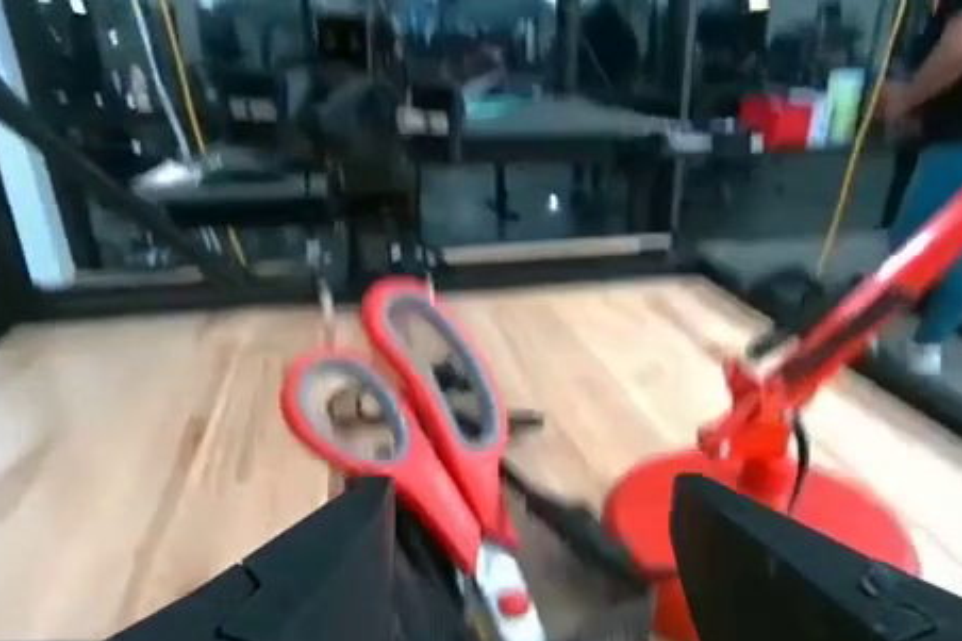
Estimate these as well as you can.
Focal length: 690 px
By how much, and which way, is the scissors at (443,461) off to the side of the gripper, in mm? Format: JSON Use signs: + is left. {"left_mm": 22}
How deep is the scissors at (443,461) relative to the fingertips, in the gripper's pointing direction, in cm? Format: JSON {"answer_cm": 12}
